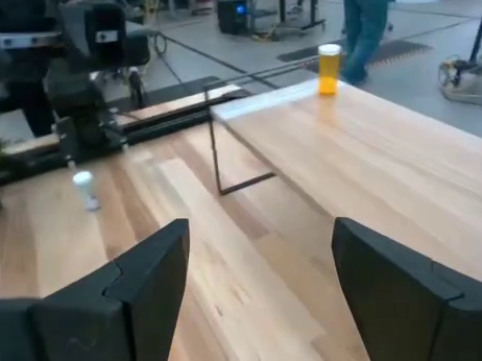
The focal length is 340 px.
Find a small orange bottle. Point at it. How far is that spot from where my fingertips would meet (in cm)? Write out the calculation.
Where the fingertips would meet: pixel (263, 231), depth ≈ 10.9 cm
Small orange bottle: pixel (329, 49), depth ≈ 42.7 cm
Forward = object depth − fingertip depth = 42.7 − 10.9 = 31.8 cm
Right of the fingertips ≈ 11.5 cm
Down from the fingertips ≈ -17.8 cm
Total distance = √(forward² + right² + down²) = √(31.8² + 11.5² + (-17.8)²) = 38.2 cm
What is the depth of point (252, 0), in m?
4.68
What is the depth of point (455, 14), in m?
4.66
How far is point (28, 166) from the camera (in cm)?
63.6
